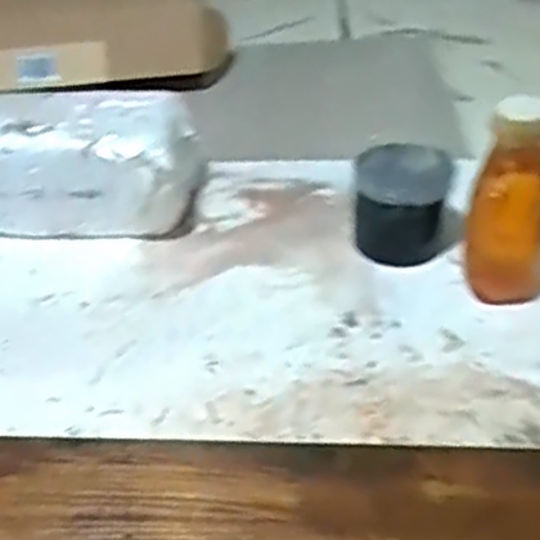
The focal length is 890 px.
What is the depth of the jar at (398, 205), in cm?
75.9
